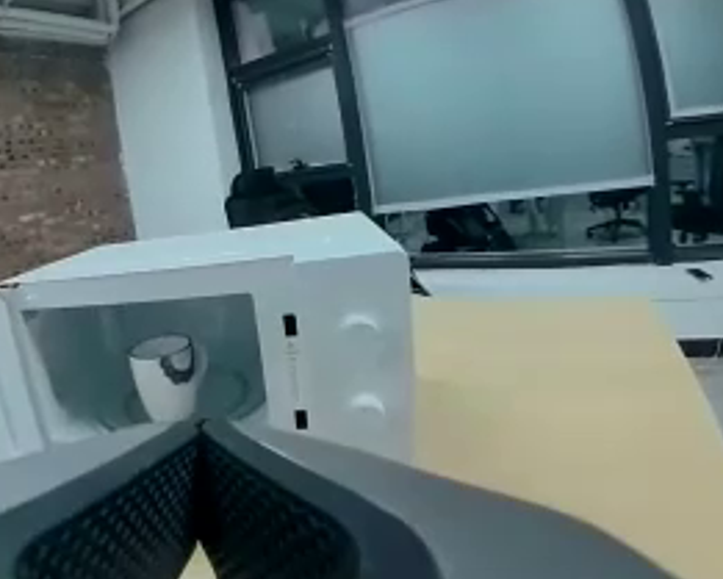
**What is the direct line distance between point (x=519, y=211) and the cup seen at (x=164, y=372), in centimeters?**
Approximately 244.0 cm.

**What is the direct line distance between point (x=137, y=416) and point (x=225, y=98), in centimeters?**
Approximately 285.1 cm.

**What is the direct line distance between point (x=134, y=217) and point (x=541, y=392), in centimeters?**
Approximately 345.0 cm.

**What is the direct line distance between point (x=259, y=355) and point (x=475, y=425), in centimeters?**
Approximately 30.8 cm.

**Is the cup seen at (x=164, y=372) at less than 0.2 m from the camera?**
nope

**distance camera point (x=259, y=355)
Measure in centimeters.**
I'd say 61.6 cm.

